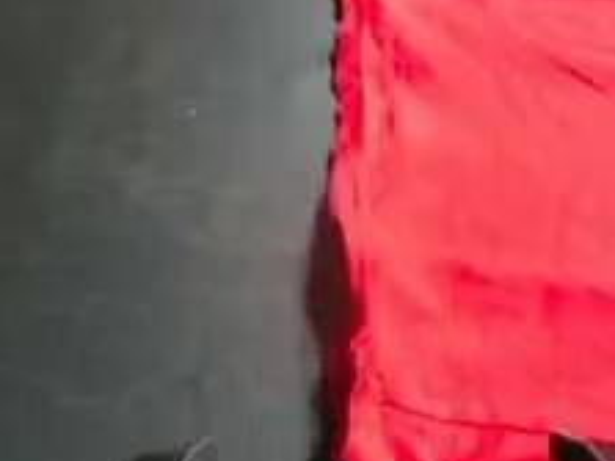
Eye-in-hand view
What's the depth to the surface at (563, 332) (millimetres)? 292 millimetres.
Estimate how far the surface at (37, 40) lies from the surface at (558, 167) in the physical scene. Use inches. 8.7 inches.
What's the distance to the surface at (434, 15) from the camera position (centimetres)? 47.5 centimetres.
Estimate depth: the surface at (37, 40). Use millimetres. 376 millimetres.
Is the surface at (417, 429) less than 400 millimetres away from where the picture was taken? Yes.
